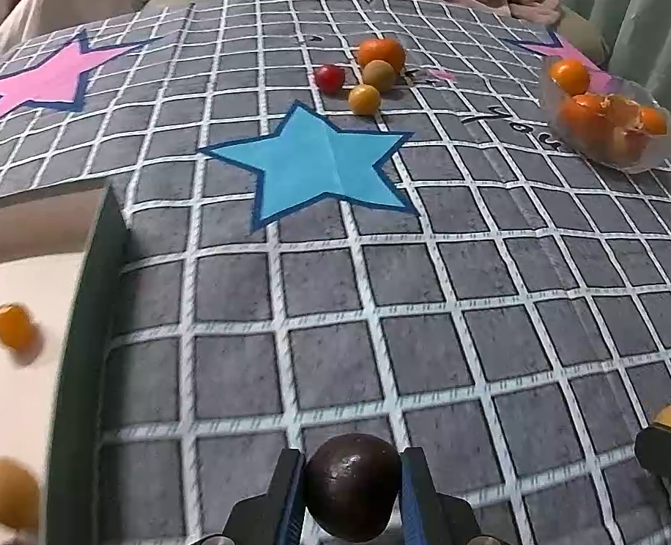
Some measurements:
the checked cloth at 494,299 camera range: 8 inches
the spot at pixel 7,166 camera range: 10 inches
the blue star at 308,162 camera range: 10 inches
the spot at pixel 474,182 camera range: 10 inches
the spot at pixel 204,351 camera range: 7 inches
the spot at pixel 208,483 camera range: 6 inches
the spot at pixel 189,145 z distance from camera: 11 inches
